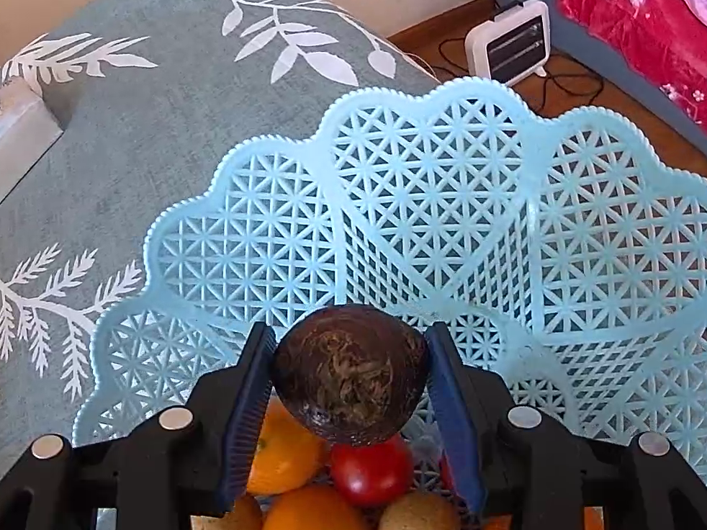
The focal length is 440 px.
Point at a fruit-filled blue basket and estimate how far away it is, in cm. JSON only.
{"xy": [576, 267], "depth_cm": 13.4}
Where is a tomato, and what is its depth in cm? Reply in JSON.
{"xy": [372, 475], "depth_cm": 11.5}
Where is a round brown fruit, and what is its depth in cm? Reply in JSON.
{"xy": [348, 371], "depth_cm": 9.9}
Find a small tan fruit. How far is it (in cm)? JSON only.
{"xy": [420, 527], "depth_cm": 10.2}
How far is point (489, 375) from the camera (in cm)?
9.1
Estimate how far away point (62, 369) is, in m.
0.194
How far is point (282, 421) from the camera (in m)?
0.122
